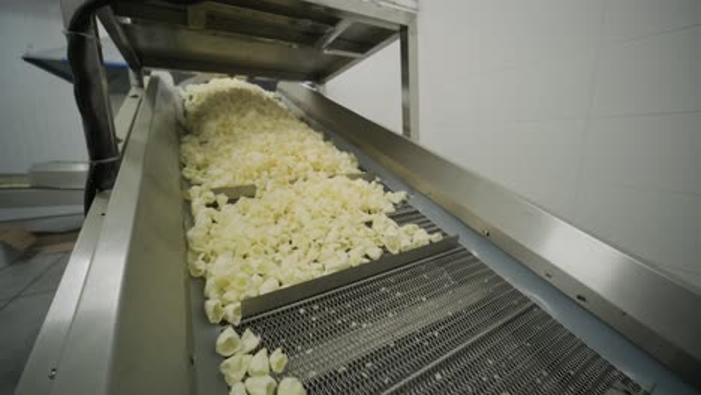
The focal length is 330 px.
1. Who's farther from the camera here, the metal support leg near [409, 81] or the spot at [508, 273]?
The metal support leg near [409, 81].
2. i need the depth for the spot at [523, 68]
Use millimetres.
Approx. 1176 millimetres.
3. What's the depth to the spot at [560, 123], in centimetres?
Approx. 108.7 centimetres.
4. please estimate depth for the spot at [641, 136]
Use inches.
Approx. 36.0 inches.
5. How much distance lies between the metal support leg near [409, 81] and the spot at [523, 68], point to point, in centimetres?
Approx. 41.5 centimetres.
